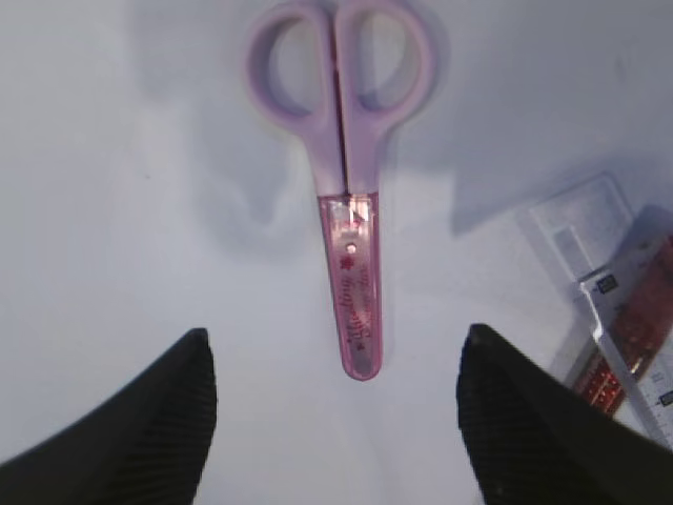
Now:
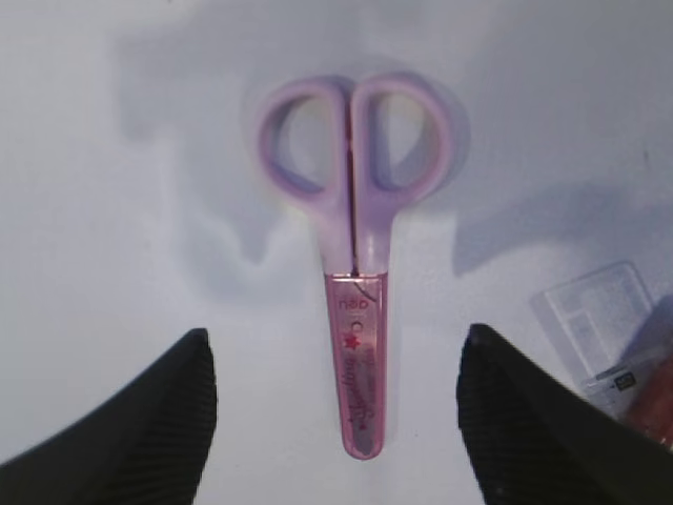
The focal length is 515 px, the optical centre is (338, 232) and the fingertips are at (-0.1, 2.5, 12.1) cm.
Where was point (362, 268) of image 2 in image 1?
[353, 189]
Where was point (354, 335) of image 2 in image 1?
[349, 255]
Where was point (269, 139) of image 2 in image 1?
[259, 64]
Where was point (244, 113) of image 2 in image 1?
[234, 37]
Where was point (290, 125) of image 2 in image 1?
[279, 50]
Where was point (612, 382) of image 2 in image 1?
[594, 285]
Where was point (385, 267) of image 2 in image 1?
[375, 187]
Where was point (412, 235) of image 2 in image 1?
[401, 160]
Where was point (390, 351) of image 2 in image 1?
[384, 271]
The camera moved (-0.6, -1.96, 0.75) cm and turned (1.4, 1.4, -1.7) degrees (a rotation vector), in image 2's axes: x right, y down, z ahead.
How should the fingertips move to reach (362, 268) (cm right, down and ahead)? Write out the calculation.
Match in image 1: (353, 189)
Lens distortion: small
Corrected for the turn = (353, 189) rotated by (-1.4, -1.4, 1.7) degrees = (341, 202)
Disparity in y = 202 - 268 = -66 px
Pixels from centre = 202 - 232 = -30 px
Depth = (focal length * move down - pixels from centre * move ahead) / disparity = (515 * (-1.96) - (-30) * 0.75) / (-66) = (-1009.4 - (-22.5)) / (-66) = -986.9 / (-66) = 15.0 cm
Right of the camera = (x - centre x) * depth / focal length = (362 - 338) * 15.0 / 515 = 0.7 cm
Down from the camera = (y - centre y) * depth / focal length = (268 - 232) * 15.0 / 515 = 1.0 cm
From the fingertips = (right, down, depth) - fingertips = (0.7, 1.0, 15.0) - (-0.1, 2.5, 12.1) = (0.8, -1.5, 2.9) cm
If I closed now, would that point be between the fingertips? no
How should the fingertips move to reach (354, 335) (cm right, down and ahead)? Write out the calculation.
Match in image 1: (349, 255)
Lens distortion: small
Corrected for the turn = (349, 255) rotated by (-1.4, -1.4, 1.7) degrees = (336, 268)
Disparity in y = 268 - 335 = -67 px
Pixels from centre = 268 - 232 = 36 px
Depth = (focal length * move down - pixels from centre * move ahead) / disparity = (515 * (-1.96) - 36 * 0.75) / (-67) = (-1009.4 - 27) / (-67) = -1036.4 / (-67) = 15.5 cm
Right of the camera = (x - centre x) * depth / focal length = (354 - 338) * 15.5 / 515 = 0.5 cm
Down from the camera = (y - centre y) * depth / focal length = (335 - 232) * 15.5 / 515 = 3.1 cm
From the fingertips = (right, down, depth) - fingertips = (0.5, 3.1, 15.5) - (-0.1, 2.5, 12.1) = (0.6, 0.6, 3.4) cm
If I closed now, would that point be between the fingertips? no
